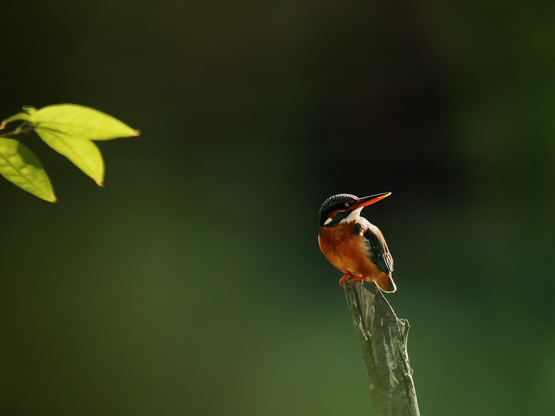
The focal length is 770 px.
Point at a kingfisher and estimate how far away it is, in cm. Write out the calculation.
Pixel: (355, 240)
Edge pixels: (331, 196), (384, 291)
Apparent span = sqrt((384 - 331)^2 + (291 - 196)^2) = 109 px
Actual span: about 11.5 cm
Distance from the camera = focal length * actual span / apparent span = 770 * 11.5 / 109 = 81.2 cm
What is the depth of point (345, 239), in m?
0.81
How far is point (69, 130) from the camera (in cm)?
46.9
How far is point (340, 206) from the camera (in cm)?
82.5
